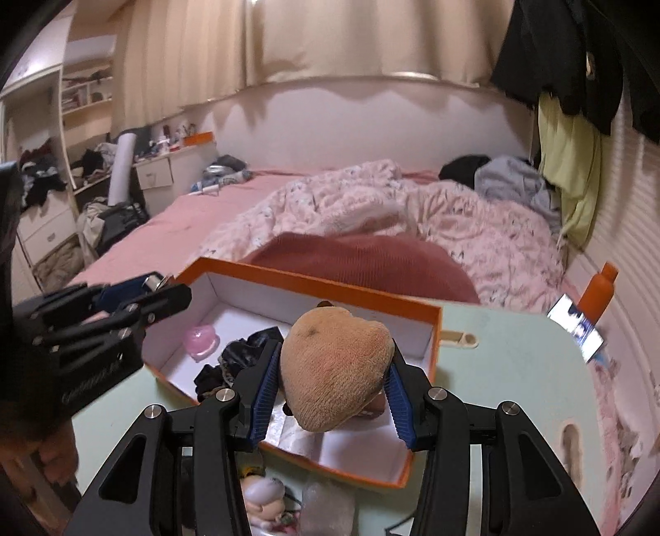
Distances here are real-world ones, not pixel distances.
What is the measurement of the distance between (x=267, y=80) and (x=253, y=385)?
5.054 ft

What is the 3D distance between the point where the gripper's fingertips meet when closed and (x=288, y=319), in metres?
0.124

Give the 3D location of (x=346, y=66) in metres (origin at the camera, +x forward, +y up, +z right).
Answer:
(0.896, 1.035, 0.077)

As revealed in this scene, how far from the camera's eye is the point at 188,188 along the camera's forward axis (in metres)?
1.276

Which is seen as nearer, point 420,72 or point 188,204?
point 420,72

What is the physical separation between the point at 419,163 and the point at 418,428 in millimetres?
1309

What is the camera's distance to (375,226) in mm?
495

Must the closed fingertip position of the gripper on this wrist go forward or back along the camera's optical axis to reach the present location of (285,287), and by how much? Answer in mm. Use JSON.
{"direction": "forward", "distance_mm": 93}

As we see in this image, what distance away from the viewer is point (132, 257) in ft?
2.422

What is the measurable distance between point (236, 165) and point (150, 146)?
917 millimetres

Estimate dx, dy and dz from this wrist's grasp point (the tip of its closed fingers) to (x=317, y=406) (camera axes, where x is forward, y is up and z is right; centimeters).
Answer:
(-4.3, -1.0, -0.6)

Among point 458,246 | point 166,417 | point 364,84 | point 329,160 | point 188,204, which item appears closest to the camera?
point 166,417

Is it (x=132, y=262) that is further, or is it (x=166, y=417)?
(x=132, y=262)

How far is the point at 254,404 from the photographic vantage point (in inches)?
2.81

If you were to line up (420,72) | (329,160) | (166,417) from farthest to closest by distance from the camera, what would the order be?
1. (329,160)
2. (420,72)
3. (166,417)

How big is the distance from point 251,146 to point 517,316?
5.113 feet

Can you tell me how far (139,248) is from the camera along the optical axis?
2.573 feet

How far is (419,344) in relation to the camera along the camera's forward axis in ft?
0.638

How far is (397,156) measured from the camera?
1.148 metres

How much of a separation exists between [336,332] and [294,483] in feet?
0.424

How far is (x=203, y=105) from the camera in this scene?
4.010ft

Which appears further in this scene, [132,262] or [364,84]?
[364,84]

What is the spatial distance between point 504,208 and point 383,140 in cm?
69.1

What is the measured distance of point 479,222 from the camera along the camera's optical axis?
689 mm

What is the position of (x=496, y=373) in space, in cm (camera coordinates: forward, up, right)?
(18.7, -8.6, 15.3)

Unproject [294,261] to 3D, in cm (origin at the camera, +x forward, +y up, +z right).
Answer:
(32.2, 2.5, -4.6)

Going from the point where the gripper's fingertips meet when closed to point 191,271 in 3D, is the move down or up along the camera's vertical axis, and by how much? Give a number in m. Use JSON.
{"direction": "up", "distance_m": 0.047}
